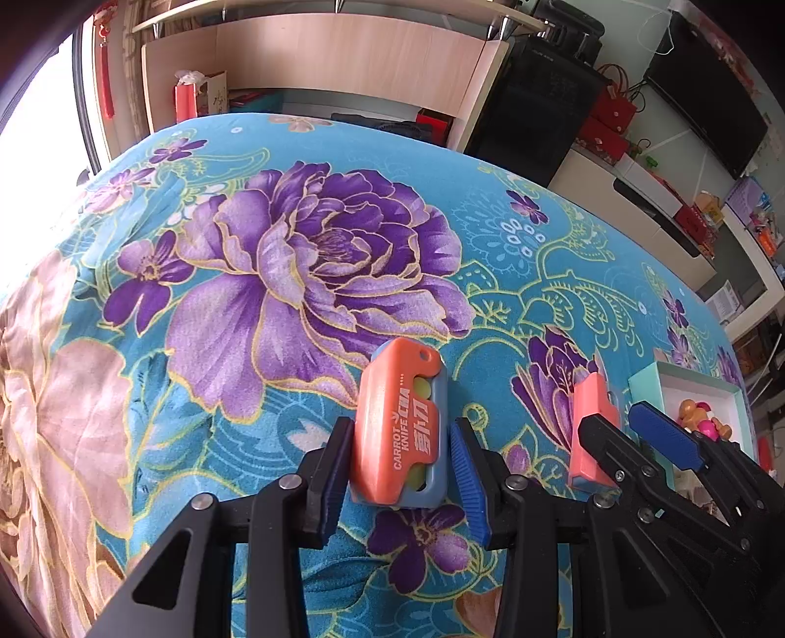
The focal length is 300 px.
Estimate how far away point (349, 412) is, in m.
0.129
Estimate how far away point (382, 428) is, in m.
0.106
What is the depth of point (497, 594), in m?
0.099
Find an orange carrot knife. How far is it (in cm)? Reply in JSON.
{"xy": [399, 424], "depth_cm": 10.9}
